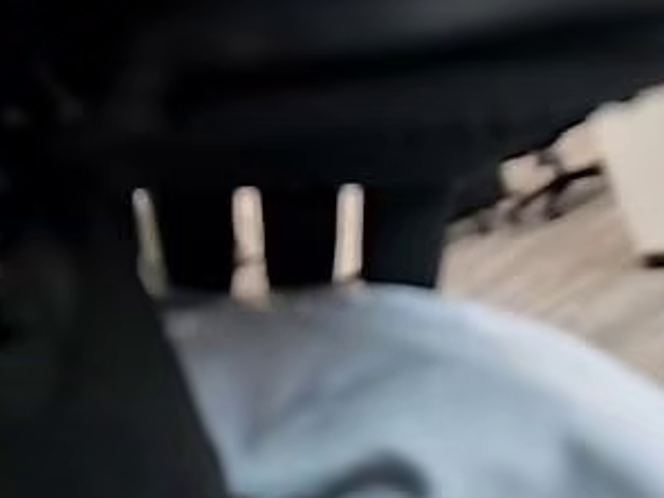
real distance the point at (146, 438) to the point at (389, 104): 4.1 cm
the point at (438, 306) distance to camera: 9.7 cm
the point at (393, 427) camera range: 8.8 cm
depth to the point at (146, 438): 6.9 cm
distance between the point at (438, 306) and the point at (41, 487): 5.7 cm
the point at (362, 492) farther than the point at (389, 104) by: 2.2 cm
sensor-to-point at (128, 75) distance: 6.0 cm
